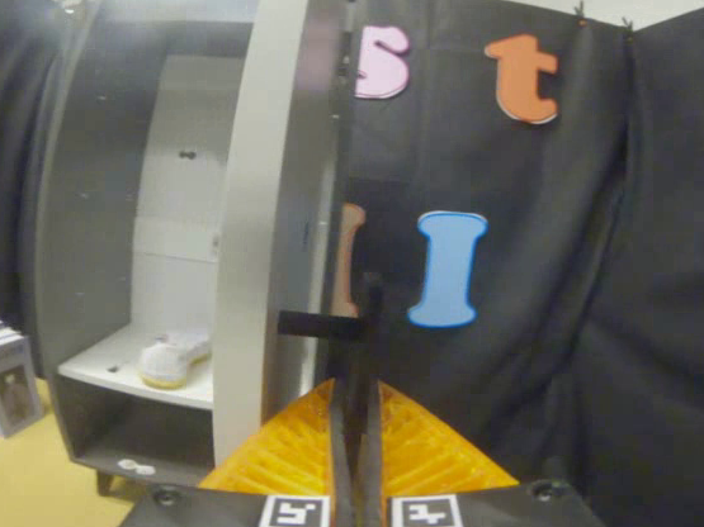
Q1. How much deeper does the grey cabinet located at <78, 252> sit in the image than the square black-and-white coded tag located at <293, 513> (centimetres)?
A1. Something like 44.3 cm.

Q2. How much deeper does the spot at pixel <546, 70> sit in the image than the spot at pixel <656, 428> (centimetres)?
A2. Something like 22.2 cm.

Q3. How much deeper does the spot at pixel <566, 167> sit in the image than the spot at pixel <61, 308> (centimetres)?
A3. Something like 45.2 cm.

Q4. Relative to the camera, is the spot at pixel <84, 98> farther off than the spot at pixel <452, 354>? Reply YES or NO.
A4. NO

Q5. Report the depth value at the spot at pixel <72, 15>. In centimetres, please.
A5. 85.6 cm.

